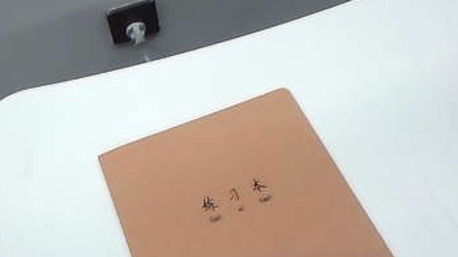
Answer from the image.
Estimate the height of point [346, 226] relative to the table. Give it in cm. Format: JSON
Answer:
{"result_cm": 0.0}
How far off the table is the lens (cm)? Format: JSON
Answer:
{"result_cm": 45.2}
